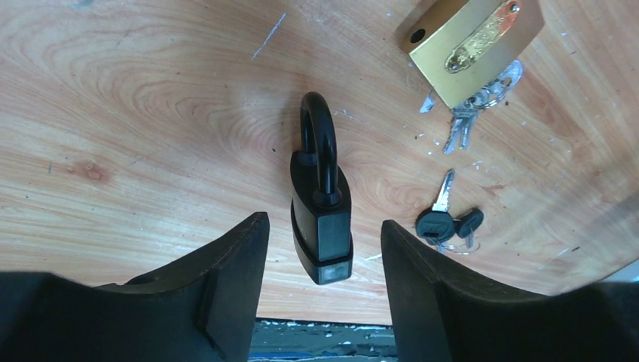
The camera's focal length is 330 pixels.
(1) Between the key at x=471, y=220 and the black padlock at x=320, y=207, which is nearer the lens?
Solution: black padlock
